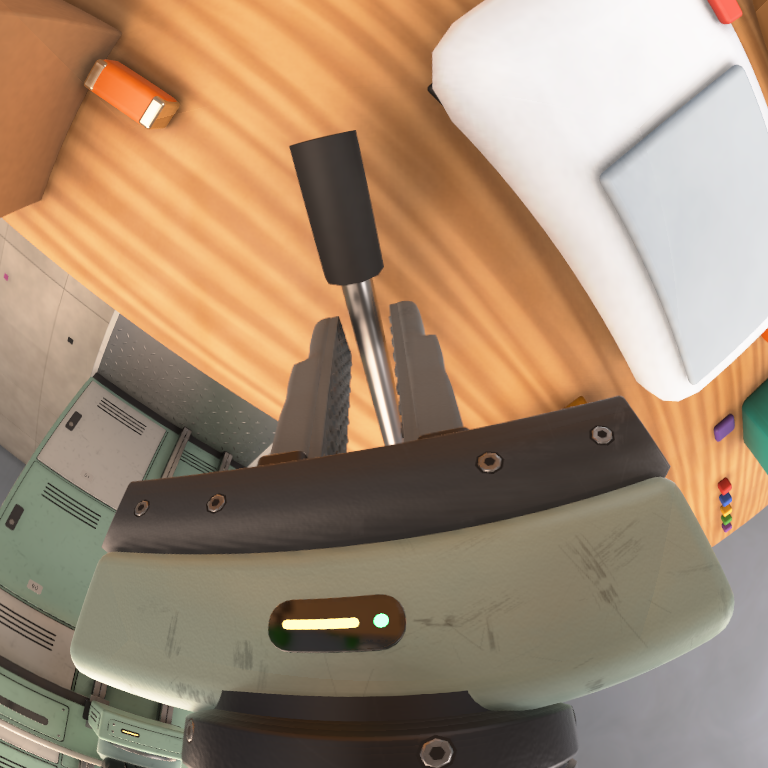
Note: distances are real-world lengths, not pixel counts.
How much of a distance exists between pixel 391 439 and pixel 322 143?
0.439ft

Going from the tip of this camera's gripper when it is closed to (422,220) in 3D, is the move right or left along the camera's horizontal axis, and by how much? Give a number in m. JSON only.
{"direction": "right", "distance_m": 0.023}

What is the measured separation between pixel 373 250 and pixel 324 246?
0.054ft

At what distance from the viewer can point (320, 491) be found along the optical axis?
0.063 m

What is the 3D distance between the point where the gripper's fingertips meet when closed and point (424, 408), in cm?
6.7

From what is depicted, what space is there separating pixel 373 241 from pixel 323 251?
0.017 metres

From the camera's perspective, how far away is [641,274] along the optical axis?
0.117 meters

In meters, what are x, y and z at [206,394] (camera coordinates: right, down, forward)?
(-0.464, 0.027, 0.916)

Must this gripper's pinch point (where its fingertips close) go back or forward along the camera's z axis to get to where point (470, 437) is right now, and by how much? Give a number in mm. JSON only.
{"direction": "back", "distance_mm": 86}

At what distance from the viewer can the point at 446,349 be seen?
201mm

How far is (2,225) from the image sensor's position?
2.229 feet

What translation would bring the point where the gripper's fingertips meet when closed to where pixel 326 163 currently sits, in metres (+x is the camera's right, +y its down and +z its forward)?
(-0.011, -0.044, -0.053)

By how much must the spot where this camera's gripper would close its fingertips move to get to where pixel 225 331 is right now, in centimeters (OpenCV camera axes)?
(-7.9, -0.7, 3.7)

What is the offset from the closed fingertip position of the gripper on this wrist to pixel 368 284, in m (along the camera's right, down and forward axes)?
(0.000, -0.014, -0.019)

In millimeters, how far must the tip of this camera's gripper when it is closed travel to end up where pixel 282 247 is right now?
60

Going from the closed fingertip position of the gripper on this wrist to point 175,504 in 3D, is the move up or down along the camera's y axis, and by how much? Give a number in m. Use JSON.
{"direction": "down", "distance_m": 0.046}

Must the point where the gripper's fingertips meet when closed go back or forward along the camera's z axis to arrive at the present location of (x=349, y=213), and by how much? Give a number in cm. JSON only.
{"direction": "back", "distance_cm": 4.1}

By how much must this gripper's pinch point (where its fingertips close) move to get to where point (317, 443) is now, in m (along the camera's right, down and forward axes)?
(-0.011, 0.036, -0.060)

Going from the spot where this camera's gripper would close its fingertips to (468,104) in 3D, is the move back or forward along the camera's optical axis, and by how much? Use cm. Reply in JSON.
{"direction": "back", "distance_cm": 5.9}

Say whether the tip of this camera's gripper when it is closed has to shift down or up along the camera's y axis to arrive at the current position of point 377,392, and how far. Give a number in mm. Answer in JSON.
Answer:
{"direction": "down", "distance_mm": 25}
